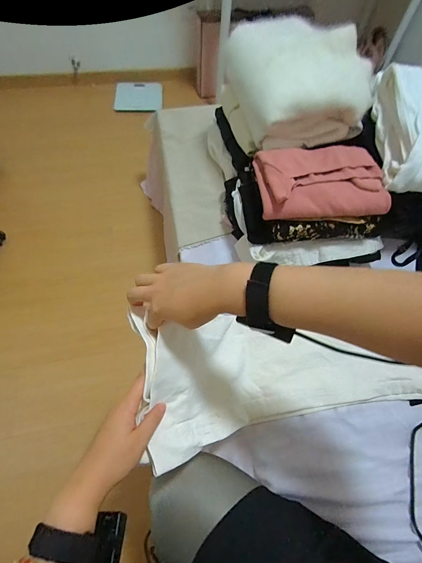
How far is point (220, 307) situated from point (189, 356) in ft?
0.486

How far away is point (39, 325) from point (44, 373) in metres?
0.172

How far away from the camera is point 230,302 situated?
1.039ft

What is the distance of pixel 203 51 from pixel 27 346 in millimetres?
1701

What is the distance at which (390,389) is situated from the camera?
1.748 ft

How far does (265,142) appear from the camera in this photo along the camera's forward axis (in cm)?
63.9

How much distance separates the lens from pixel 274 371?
558 millimetres

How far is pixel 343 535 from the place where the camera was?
45.9 cm

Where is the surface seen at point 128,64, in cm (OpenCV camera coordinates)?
(-48.7, -128.7, 178.0)

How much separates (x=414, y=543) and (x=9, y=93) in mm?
2192

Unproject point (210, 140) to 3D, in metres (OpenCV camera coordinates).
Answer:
(-0.002, -0.402, 0.857)

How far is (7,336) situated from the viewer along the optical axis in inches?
41.01

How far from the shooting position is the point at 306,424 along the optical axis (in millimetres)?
527

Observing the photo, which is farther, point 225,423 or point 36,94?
point 36,94

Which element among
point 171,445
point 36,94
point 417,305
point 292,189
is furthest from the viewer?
point 36,94

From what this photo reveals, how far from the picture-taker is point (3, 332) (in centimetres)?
103.9

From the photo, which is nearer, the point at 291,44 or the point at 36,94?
the point at 291,44

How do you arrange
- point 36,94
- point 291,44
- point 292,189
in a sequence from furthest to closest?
point 36,94 → point 291,44 → point 292,189

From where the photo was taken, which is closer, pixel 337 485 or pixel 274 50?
pixel 337 485

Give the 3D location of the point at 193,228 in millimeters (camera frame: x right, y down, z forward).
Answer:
(-44, -136, 768)

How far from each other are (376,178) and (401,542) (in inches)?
23.81

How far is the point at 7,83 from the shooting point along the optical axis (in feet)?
4.984

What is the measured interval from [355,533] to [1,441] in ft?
3.325
